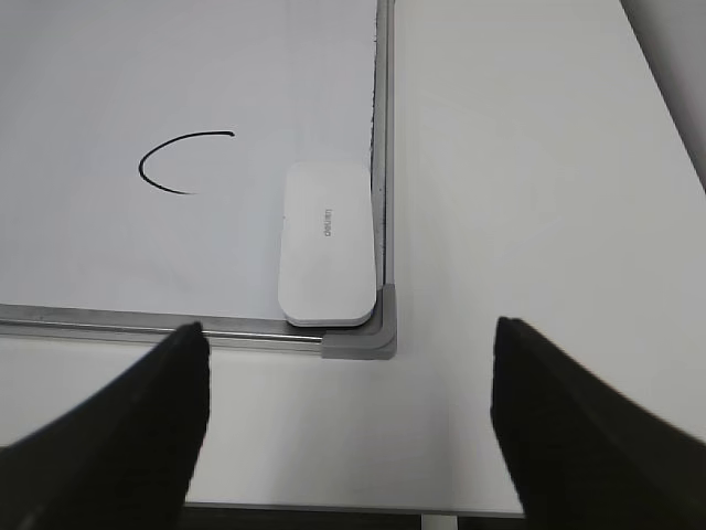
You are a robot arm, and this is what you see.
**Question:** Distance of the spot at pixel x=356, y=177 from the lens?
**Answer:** 41.2cm

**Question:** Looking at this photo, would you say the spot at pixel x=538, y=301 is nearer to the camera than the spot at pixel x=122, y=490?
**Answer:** no

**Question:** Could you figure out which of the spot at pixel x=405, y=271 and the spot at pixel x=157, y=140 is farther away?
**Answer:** the spot at pixel x=157, y=140

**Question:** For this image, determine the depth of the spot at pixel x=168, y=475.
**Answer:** 9.6cm

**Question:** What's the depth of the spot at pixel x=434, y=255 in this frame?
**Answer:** 38.6cm

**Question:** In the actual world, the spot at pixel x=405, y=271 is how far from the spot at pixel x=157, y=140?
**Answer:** 22.7cm

